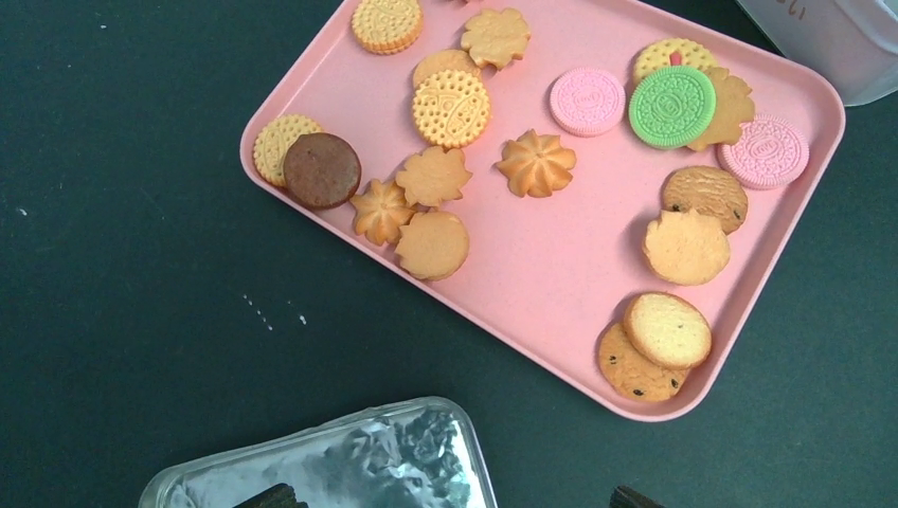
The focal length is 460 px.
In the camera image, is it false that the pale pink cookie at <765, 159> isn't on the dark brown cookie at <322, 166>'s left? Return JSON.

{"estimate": "no"}

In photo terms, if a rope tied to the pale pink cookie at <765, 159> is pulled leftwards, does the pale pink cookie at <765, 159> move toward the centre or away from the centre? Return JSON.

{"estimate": "toward the centre"}

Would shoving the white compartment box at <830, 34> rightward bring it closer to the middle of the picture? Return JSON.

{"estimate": "no"}

